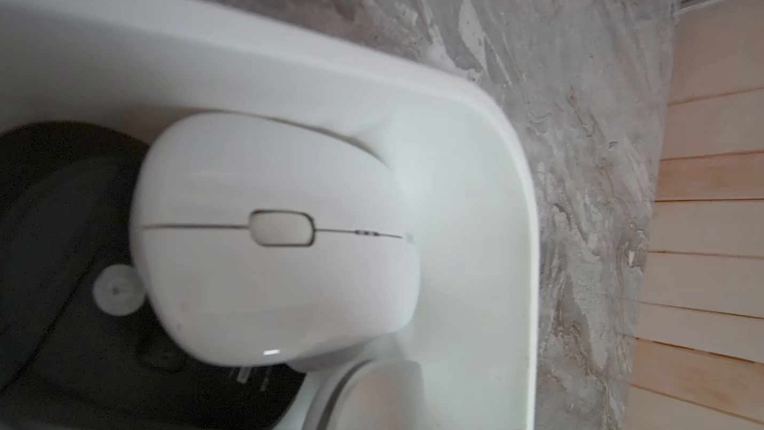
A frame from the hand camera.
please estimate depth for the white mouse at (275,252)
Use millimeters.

Maybe 82 millimeters.

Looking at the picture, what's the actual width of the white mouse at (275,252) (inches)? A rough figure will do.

2 inches

